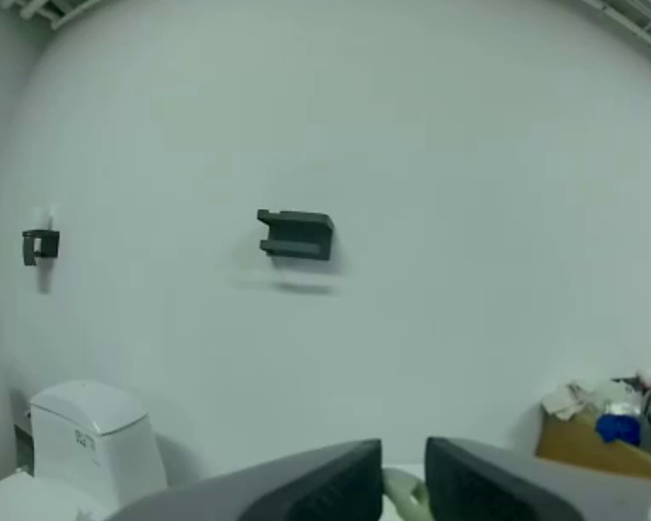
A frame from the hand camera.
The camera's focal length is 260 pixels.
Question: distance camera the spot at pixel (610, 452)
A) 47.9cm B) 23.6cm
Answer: B

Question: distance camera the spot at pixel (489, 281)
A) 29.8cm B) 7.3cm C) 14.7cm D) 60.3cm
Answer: D

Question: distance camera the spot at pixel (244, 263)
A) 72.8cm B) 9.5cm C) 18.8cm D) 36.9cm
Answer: A

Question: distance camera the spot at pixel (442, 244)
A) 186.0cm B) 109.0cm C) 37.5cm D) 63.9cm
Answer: D

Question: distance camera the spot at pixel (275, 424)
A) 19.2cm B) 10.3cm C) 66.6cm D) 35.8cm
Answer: C

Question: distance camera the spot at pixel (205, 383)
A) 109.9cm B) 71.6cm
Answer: B

